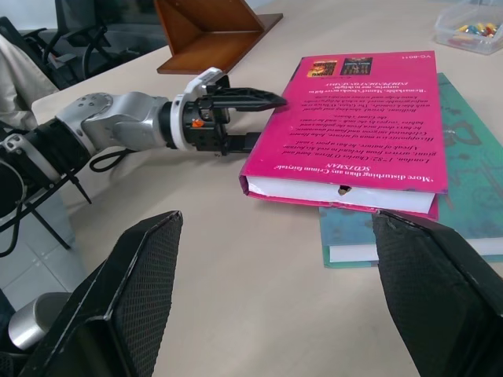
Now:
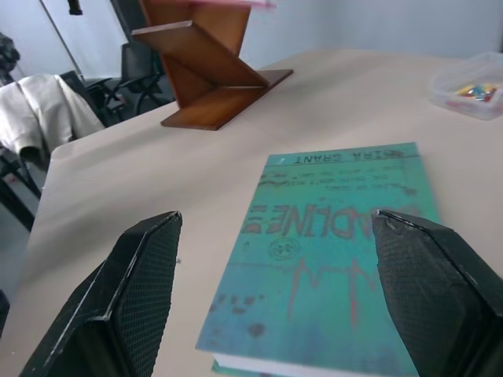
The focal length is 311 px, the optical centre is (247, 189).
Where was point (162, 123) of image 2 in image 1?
[158, 70]
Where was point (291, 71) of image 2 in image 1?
[281, 15]
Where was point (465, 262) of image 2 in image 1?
on the gripper
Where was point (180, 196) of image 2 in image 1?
hidden
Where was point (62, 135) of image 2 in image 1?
[5, 95]
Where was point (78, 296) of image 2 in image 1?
on the gripper
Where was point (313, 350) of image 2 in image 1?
hidden
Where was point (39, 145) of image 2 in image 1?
out of view
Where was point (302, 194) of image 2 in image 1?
hidden
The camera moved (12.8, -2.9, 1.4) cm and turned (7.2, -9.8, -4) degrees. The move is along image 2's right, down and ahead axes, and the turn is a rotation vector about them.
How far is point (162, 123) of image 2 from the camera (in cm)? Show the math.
Same point in image 1: (158, 70)
Lens distortion: small
Corrected for the turn = (158, 70) rotated by (-7.2, 9.8, 4) degrees = (222, 112)
Shift in x = 222 - 162 = 60 px
Pixels from centre = 222 - 247 = -25 px
Depth = (focal length · move right - pixels from centre · move ahead) / shift = (311 · 12.8 - (-25) · 1.4) / 60 = (3980.8 - (-35)) / 60 = 4015.8 / 60 = 66.9 cm
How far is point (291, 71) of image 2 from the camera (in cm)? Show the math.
Same point in image 1: (281, 15)
Lens distortion: small
Corrected for the turn = (281, 15) rotated by (-7.2, 9.8, 4) degrees = (343, 63)
Shift in x = 343 - 291 = 52 px
Pixels from centre = 343 - 247 = 96 px
Depth = (focal length · move right - pixels from centre · move ahead) / shift = (311 · 12.8 - 96 · 1.4) / 52 = (3980.8 - 134.4) / 52 = 3846.4 / 52 = 74.0 cm
